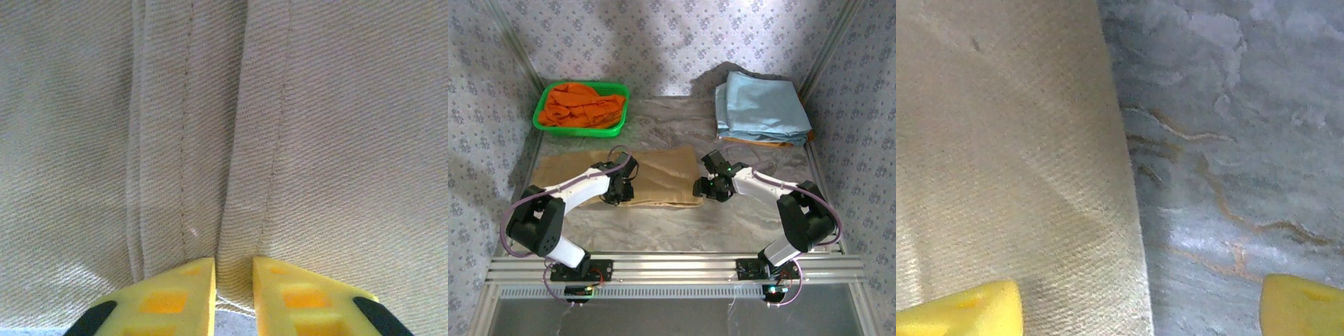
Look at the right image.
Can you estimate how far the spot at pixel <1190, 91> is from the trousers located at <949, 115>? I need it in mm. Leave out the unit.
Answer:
65
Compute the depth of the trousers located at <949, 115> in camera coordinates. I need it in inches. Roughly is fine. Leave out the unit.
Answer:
5
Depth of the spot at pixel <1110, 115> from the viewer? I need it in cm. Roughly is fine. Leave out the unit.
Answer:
10
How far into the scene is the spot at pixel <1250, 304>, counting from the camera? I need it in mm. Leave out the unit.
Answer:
117
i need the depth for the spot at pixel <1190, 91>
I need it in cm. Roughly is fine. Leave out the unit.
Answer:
10
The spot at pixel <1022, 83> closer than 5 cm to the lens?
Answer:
No
